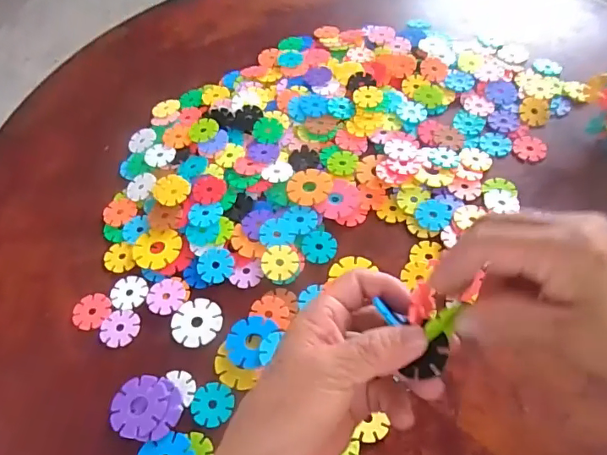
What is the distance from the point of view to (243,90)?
52.3 cm

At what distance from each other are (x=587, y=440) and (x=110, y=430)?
0.333m

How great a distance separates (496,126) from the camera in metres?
0.489

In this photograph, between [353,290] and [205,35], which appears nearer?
[353,290]

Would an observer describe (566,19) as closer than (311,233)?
No

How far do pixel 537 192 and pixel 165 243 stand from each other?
0.347 meters

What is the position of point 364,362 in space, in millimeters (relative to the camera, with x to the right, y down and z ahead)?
(30, 67, 235)

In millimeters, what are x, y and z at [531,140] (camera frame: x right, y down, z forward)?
(228, -87, 473)

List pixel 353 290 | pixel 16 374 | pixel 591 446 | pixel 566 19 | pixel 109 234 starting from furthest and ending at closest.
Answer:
pixel 566 19, pixel 109 234, pixel 16 374, pixel 591 446, pixel 353 290

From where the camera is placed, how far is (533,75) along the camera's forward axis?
1.703 feet

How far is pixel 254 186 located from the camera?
1.495 feet

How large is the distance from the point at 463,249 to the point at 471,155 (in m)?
0.263

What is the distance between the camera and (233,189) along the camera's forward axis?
0.456 metres

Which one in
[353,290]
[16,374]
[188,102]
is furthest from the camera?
[188,102]

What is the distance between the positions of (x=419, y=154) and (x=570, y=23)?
309mm

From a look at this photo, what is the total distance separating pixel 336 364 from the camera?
23.4 centimetres

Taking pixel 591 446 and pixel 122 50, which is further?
pixel 122 50

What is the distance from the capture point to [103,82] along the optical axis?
1.826ft

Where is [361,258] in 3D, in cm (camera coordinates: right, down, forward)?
(5.1, 2.7, 41.3)

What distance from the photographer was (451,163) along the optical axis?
456 mm

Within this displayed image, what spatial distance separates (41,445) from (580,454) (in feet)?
1.228

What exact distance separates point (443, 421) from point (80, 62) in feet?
1.838

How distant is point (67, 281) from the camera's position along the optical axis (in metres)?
0.422
